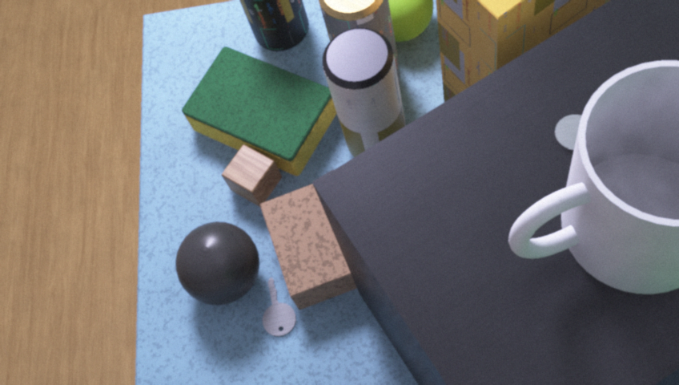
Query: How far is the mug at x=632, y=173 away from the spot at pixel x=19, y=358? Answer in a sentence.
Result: The direct distance between the mug at x=632, y=173 and the spot at pixel x=19, y=358 works out to 1.534 m.
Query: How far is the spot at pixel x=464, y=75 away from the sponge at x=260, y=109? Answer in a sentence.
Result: The direct distance between the spot at pixel x=464, y=75 and the sponge at x=260, y=109 works out to 0.194 m.
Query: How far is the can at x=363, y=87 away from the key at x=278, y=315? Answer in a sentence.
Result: The direct distance between the can at x=363, y=87 and the key at x=278, y=315 works out to 0.201 m.
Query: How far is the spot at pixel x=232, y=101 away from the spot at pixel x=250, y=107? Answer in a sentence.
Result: The direct distance between the spot at pixel x=232, y=101 and the spot at pixel x=250, y=107 works out to 0.018 m.
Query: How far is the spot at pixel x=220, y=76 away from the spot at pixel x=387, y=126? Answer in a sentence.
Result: The direct distance between the spot at pixel x=220, y=76 and the spot at pixel x=387, y=126 works out to 0.170 m.
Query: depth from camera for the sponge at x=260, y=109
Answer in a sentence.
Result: The range from the camera to the sponge at x=260, y=109 is 0.740 m.
